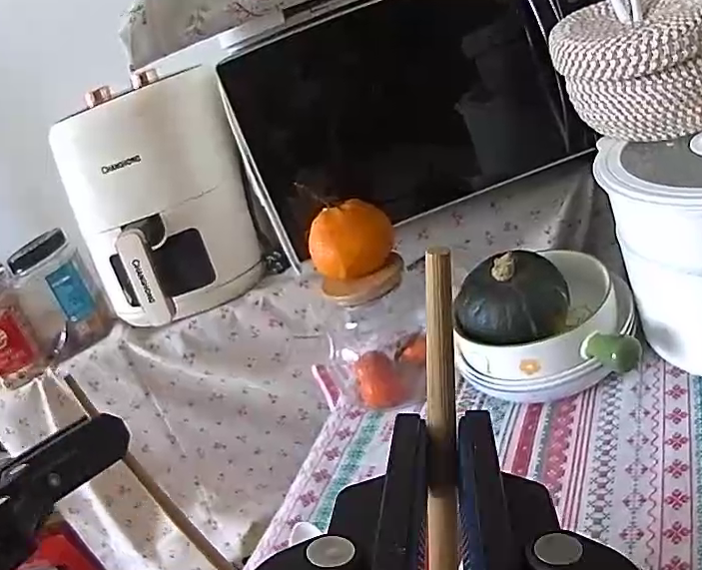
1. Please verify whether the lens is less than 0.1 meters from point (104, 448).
No
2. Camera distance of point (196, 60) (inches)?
~29 inches
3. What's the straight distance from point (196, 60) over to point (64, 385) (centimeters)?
~47 centimeters
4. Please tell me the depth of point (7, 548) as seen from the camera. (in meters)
~0.15 meters
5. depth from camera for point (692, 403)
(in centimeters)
~43 centimeters
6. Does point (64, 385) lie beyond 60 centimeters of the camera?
Yes
